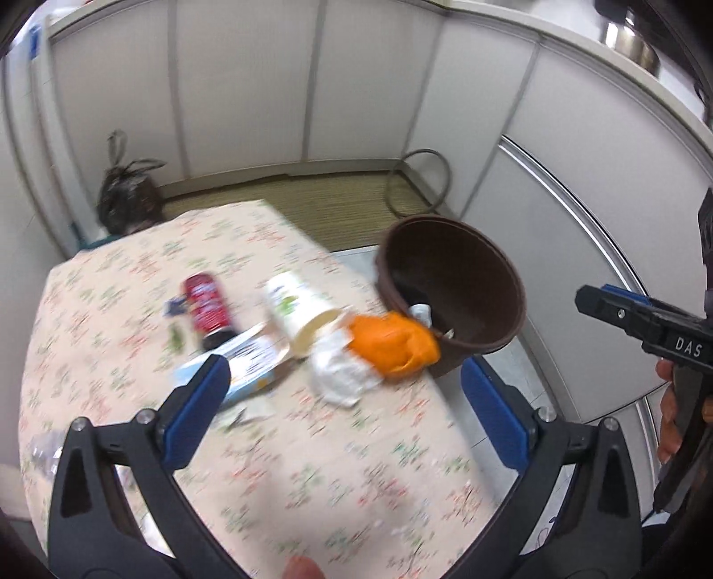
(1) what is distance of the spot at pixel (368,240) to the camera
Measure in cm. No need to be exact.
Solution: 81 centimeters
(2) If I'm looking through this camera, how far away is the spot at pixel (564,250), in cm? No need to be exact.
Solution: 48 centimeters
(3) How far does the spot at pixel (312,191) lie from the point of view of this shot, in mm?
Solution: 919 millimeters
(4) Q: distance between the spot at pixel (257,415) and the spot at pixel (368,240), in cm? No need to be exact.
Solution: 64 centimeters
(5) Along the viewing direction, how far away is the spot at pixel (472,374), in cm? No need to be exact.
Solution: 10 centimeters
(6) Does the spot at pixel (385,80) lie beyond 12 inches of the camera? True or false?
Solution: True
